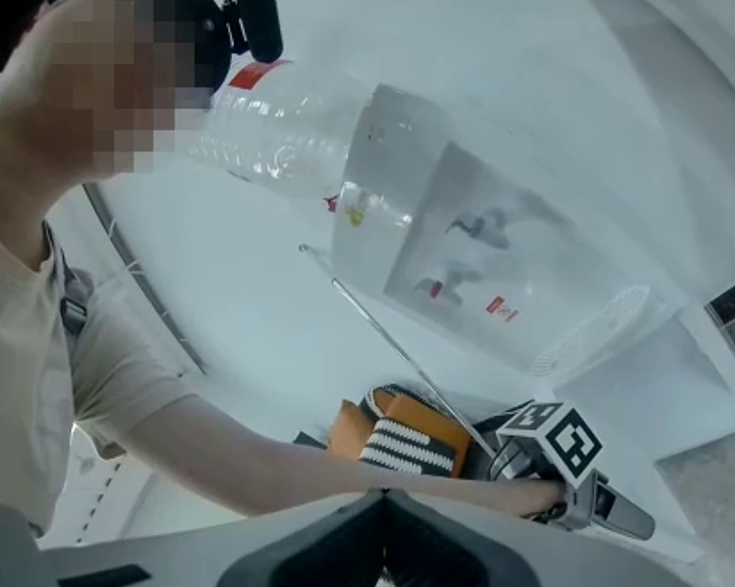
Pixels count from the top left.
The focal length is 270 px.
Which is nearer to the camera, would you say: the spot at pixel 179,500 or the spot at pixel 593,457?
The spot at pixel 593,457
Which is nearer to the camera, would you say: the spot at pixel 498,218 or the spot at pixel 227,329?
The spot at pixel 498,218
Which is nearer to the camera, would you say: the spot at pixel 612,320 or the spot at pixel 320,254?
The spot at pixel 612,320
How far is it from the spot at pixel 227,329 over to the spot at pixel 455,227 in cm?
190.9 cm
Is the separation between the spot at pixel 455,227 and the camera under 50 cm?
Yes
